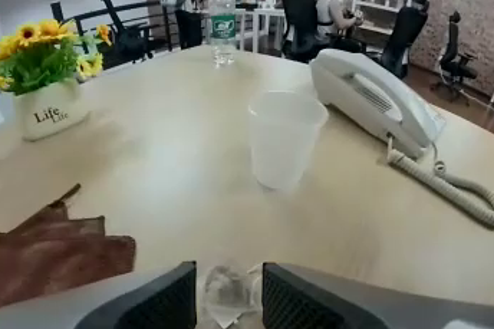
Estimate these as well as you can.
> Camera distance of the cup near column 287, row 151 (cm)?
17.5 centimetres.
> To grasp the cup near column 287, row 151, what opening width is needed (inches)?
2.2 inches.
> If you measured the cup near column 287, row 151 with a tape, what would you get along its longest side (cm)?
9.0 centimetres.
